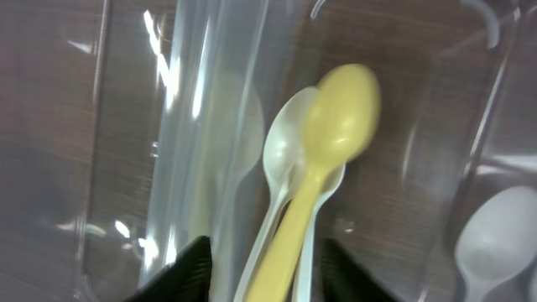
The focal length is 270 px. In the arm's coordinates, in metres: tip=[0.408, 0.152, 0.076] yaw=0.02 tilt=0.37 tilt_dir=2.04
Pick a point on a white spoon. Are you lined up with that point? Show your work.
White spoon: pixel (497, 243)
Going straight down, the gripper lands at: (288, 191)
Gap right in the image ≈ 0.123 m
Gap up in the image ≈ -0.024 m
Image right, in the arm's axes = (cos(yaw), sin(yaw)) = (cos(0.02), sin(0.02)) = (1.000, 0.020)
Image up, in the arm's axes = (-sin(yaw), cos(yaw)) = (-0.020, 1.000)
Move = gap right × image right + gap up × image up = 0.123 × (1.000, 0.020) + (-0.024) × (-0.020, 1.000) = (0.123, -0.022) m
New position = tip + move = (0.408, 0.152) + (0.123, -0.022) = (0.531, 0.130) m
Length of the move = √(0.123² + (-0.022)²) = 0.125 m
Lined up (within 0.02 m)? 0.125 ≥ 0.02, so no
